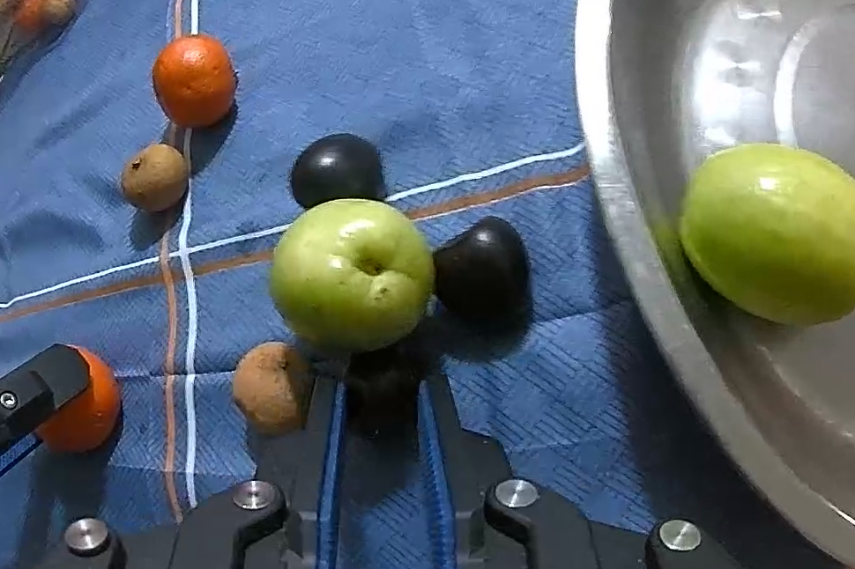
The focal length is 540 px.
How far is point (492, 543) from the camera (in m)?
0.072
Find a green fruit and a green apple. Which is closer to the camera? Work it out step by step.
Green fruit: pixel (781, 230), depth ≈ 8.7 cm
Green apple: pixel (350, 273), depth ≈ 11.3 cm
Compare the depths: 8.7 < 11.3
Closer: green fruit
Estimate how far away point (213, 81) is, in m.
0.180
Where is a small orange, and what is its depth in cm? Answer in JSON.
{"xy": [193, 75], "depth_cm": 17.6}
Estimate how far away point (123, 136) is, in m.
0.221
